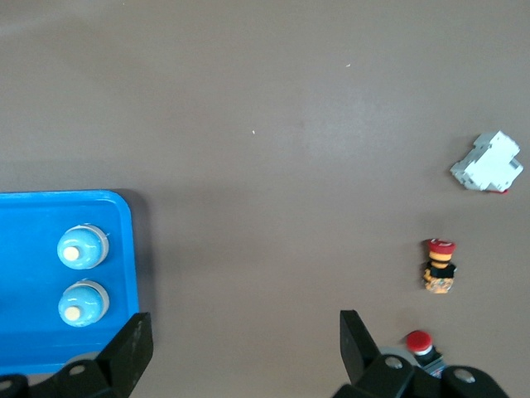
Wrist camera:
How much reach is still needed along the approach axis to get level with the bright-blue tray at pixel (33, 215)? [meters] Measured along the approach axis, the fingertips are short of the bright-blue tray at pixel (33, 215) by 0.304 m.
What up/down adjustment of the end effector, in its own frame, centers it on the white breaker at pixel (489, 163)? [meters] The gripper's vertical error to the white breaker at pixel (489, 163), expressed in its own frame, is 0.078 m up.
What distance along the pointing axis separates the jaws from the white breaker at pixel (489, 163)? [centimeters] The gripper's remaining advance to be level with the white breaker at pixel (489, 163) is 29.5 cm.
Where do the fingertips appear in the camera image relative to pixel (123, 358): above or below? In the camera image, the fingertips are above pixel (123, 358).
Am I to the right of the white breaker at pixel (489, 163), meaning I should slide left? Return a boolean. False
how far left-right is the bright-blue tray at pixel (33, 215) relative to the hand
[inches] To line the gripper up with the bright-blue tray at pixel (33, 215), it needs to move 12.8 in left.
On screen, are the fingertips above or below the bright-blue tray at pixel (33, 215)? In the picture, the fingertips are below the bright-blue tray at pixel (33, 215).
